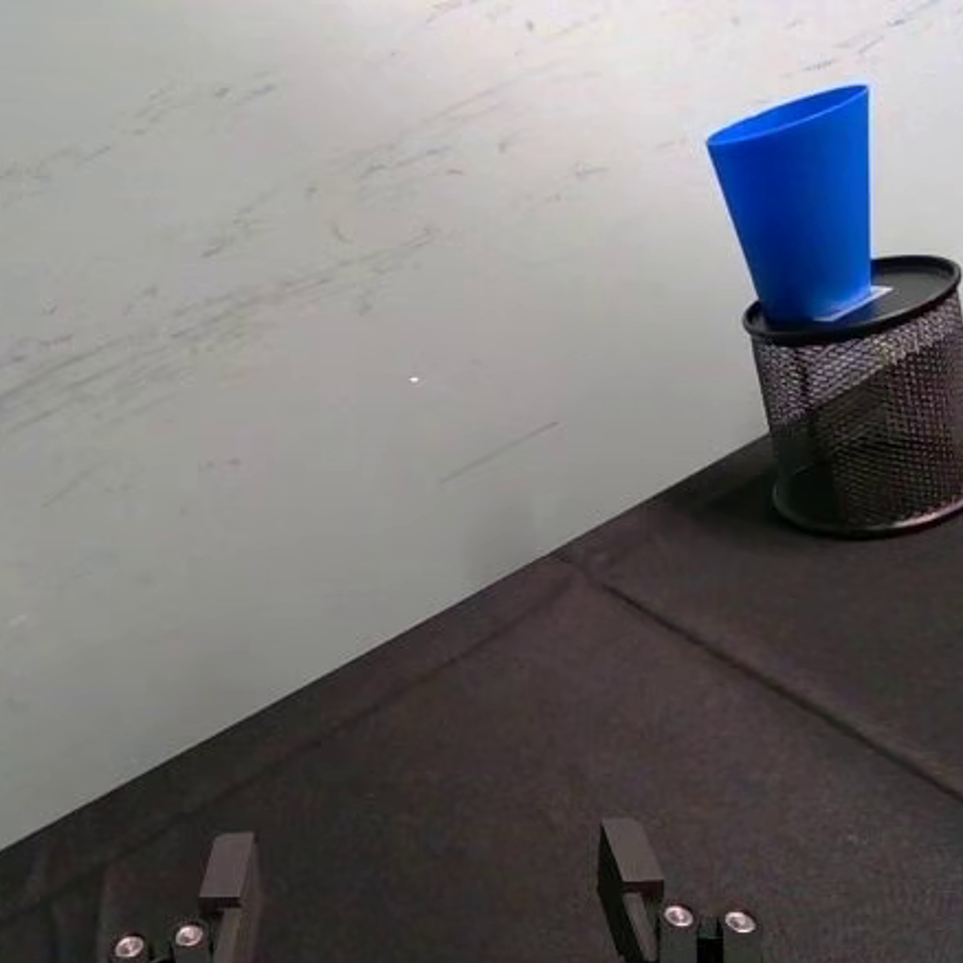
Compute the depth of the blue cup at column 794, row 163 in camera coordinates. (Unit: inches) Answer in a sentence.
From the viewpoint of this photo, the blue cup at column 794, row 163 is 13.3 in away.

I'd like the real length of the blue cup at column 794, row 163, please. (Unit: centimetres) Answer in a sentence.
The longest side of the blue cup at column 794, row 163 is approximately 9.5 cm.

